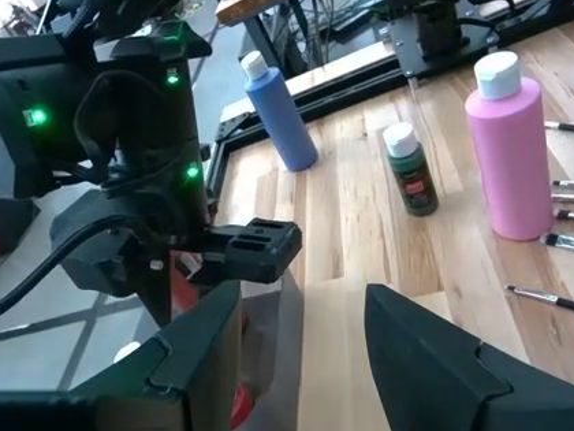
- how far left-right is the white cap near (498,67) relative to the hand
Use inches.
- right 5.8in
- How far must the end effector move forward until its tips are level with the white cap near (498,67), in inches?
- 8.9in
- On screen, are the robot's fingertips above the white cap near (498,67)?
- no
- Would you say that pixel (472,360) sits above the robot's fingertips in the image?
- no
